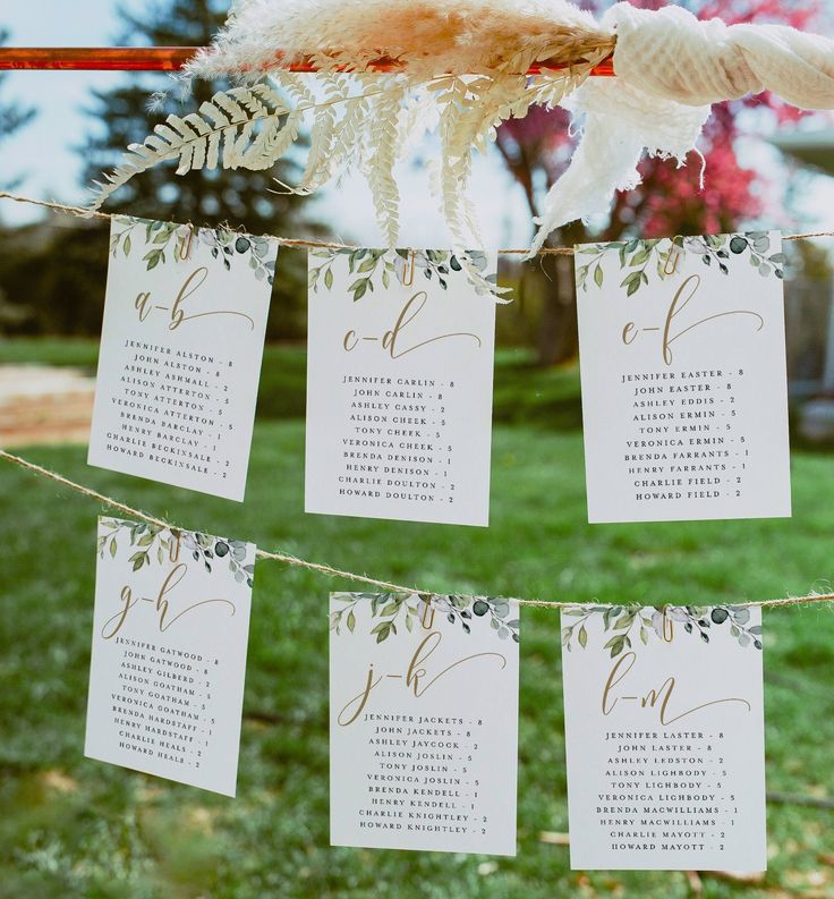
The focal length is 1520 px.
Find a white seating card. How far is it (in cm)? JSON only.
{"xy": [684, 379], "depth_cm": 95.1}
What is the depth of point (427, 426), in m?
0.980
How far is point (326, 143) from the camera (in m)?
0.955
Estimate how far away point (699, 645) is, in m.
0.978
